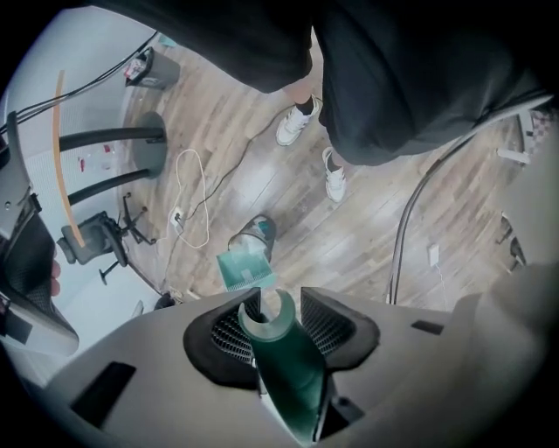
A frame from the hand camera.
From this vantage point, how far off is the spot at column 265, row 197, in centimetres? About 79.1 cm.
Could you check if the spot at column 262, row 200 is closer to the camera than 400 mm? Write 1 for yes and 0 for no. 0
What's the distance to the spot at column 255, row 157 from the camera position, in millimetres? Its depth is about 698 mm.
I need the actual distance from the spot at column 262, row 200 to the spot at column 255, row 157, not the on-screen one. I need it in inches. approx 10.1 in
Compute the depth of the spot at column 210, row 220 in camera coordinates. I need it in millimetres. I'd say 938 mm.
